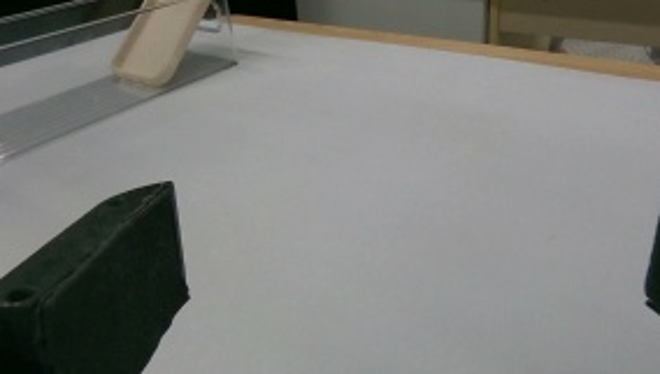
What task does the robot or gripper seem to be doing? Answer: It seems to be putting a beige, flat piece into a rack or taking it out, though nothing is held at the moment.
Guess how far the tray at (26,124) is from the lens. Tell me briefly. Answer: Approximately 15 in.
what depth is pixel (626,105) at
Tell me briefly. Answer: It's about 13 in away.
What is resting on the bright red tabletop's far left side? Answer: The tabletop is not red but a pale white or grey, and a clear rack holding a beige object stands at its far left.
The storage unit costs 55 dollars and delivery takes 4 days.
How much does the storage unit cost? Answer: The storage unit costs 55 dollars.
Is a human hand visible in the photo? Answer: No, there is no human hand in view.
